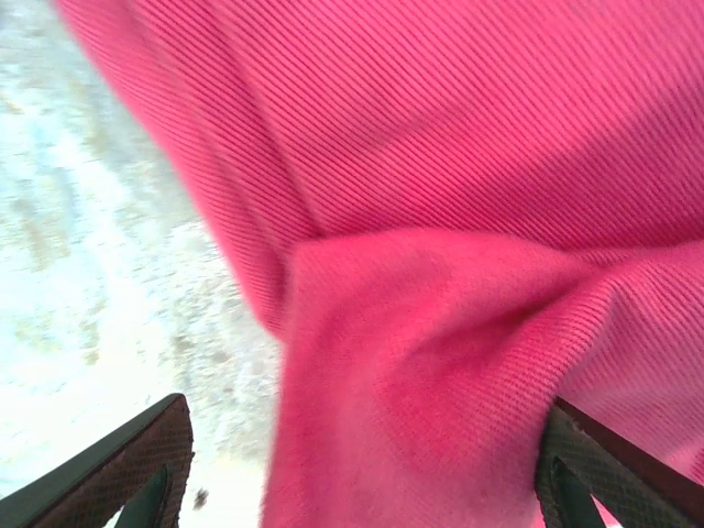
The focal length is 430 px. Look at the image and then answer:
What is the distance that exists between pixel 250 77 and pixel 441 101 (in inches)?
1.75

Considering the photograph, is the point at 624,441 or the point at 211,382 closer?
the point at 624,441

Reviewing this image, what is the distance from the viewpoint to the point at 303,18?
0.094 m

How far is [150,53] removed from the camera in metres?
0.099

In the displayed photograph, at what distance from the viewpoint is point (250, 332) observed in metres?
0.142

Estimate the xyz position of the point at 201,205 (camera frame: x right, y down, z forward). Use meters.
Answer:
(-0.040, -0.017, 0.116)

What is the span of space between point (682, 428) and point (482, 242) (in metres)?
0.069

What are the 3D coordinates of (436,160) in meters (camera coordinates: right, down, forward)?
(0.021, -0.026, 0.104)

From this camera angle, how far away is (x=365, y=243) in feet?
0.355

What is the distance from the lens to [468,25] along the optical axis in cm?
9.3

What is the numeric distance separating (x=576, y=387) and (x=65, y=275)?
0.476 ft

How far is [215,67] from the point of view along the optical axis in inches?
3.93

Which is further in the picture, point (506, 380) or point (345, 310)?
point (345, 310)

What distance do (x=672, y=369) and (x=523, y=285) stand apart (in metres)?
0.036

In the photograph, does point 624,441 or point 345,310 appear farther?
point 345,310

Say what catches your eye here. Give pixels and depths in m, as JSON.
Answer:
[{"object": "pants", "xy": [440, 331], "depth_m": 0.099}]

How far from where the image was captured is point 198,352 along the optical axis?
0.481 ft

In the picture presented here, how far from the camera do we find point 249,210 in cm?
11.5
